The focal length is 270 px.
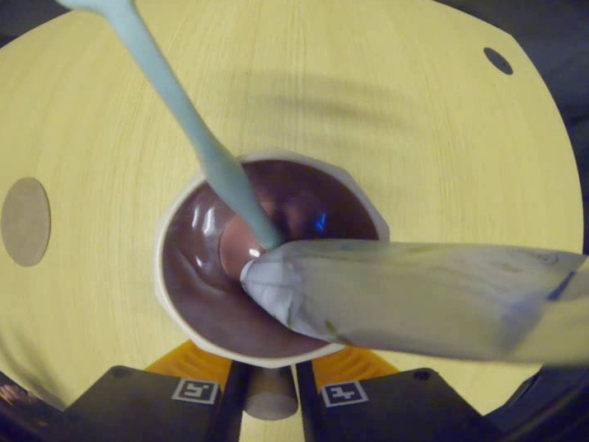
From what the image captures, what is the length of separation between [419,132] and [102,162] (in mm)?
283

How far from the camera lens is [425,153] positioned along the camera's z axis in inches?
8.21

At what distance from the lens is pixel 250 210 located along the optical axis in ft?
0.313

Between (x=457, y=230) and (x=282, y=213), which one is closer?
(x=282, y=213)

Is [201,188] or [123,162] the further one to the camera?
[123,162]

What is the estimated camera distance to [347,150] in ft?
0.655

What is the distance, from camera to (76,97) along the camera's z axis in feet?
0.576

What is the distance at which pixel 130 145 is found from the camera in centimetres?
17.9

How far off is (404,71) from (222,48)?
0.188m

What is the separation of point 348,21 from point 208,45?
6.50 inches

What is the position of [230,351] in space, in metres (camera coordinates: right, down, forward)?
(-0.022, 0.054, 0.083)

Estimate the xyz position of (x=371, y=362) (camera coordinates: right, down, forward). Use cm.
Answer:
(3.1, 6.3, 8.6)

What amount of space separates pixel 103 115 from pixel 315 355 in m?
0.264

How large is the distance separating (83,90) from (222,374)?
308mm

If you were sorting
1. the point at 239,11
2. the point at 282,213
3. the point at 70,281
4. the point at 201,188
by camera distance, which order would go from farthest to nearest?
the point at 239,11 → the point at 70,281 → the point at 282,213 → the point at 201,188

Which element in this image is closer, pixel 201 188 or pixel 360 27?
pixel 201 188

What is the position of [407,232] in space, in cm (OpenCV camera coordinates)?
(9.1, 1.1, 19.9)

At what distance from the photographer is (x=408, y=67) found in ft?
0.716

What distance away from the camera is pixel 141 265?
17.4cm

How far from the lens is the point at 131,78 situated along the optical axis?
0.600 feet

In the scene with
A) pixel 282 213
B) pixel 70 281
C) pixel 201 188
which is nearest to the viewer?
pixel 201 188

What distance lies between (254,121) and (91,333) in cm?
25.6

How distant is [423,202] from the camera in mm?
203
